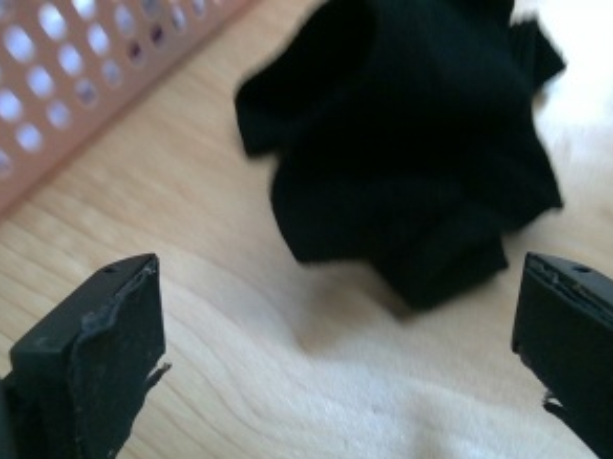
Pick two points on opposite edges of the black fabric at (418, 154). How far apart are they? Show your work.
True size ≈ 11.5 cm
Endpoints: (248, 154), (544, 154)
Size in the image = 544 - 248 = 296 px
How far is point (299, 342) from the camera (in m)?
0.155
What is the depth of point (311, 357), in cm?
15.2
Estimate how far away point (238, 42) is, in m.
0.241
